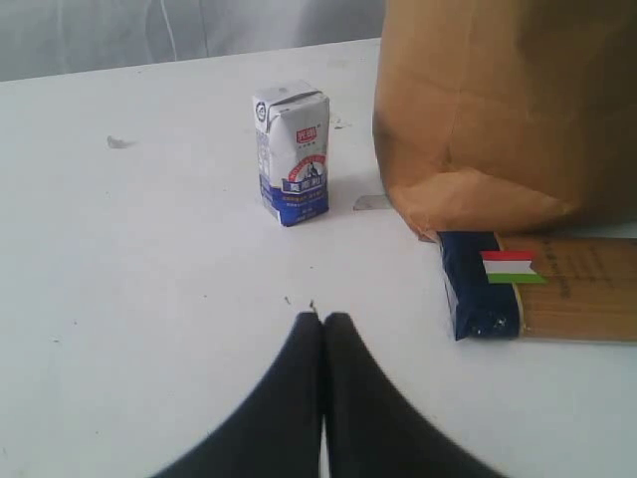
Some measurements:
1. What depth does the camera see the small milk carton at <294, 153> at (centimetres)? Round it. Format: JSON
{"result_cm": 35}
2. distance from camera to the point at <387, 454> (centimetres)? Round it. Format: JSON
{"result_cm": 6}
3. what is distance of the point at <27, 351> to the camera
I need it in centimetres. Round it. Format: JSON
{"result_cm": 30}
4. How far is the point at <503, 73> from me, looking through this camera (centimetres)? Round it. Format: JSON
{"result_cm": 28}
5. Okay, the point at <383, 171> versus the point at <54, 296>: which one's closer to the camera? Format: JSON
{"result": "point at <54, 296>"}
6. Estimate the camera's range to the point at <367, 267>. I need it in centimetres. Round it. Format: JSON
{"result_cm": 36}
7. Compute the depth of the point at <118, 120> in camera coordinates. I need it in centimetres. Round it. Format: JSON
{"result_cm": 54}
